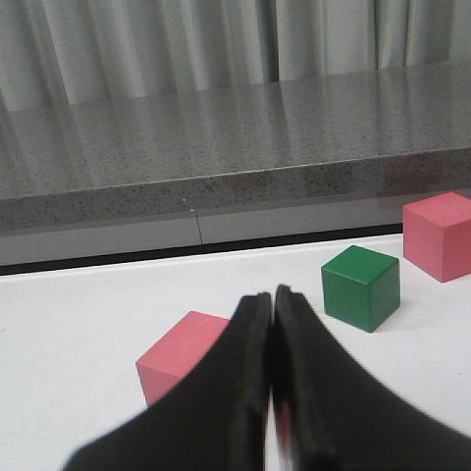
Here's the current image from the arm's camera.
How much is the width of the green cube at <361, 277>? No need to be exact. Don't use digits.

Sixty-four millimetres

